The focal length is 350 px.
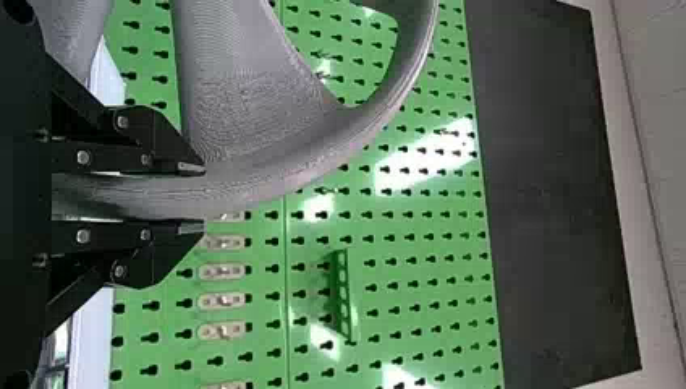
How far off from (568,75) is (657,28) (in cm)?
46.0

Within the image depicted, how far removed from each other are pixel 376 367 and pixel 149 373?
0.413 meters

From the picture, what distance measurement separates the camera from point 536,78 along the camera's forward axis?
1078 millimetres

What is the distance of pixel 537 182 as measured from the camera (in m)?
1.019

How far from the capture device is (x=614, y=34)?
1.364m

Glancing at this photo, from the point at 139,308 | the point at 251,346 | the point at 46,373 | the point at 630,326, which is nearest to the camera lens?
the point at 46,373

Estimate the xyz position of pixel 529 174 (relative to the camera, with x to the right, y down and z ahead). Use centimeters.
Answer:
(53.8, -6.9, 101.1)

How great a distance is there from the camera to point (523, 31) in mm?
1089

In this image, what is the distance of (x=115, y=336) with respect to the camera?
543mm

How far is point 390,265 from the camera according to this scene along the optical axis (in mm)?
756

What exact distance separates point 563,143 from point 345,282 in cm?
87.9

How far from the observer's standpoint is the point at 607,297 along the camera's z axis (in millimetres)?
1057

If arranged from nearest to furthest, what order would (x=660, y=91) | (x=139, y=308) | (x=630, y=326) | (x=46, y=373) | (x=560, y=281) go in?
(x=46, y=373) → (x=139, y=308) → (x=560, y=281) → (x=630, y=326) → (x=660, y=91)

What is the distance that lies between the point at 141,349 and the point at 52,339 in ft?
0.594

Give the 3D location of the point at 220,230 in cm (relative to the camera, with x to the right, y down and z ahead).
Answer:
(-22.2, 5.9, 62.6)

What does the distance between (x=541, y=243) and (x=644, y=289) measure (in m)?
0.508

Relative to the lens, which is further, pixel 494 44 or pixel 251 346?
pixel 494 44

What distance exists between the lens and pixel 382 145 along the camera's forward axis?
2.549ft

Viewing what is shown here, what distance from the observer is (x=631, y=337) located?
107.0 centimetres

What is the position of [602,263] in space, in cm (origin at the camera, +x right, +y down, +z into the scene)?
(80.0, 20.3, 107.2)

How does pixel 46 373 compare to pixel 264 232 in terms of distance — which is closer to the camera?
pixel 46 373

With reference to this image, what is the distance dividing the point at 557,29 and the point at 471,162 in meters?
0.683

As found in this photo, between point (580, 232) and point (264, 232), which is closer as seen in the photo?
point (264, 232)
